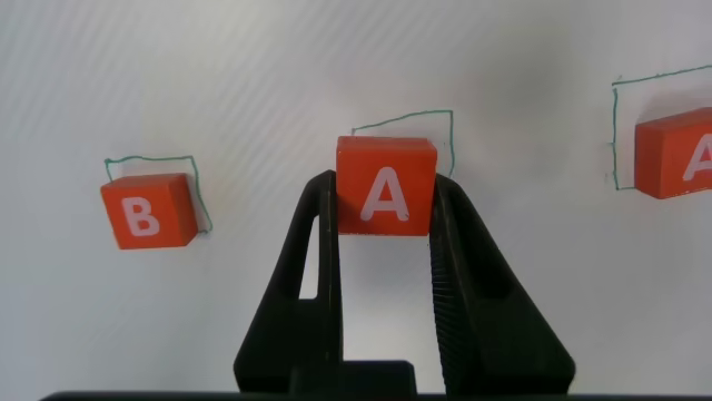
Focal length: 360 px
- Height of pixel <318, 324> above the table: 9.1 cm
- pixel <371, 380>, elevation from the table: 10.4 cm
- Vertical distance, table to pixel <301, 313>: 8.8 cm
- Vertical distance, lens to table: 15.1 cm
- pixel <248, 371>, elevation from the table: 10.1 cm
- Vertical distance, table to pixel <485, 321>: 9.1 cm
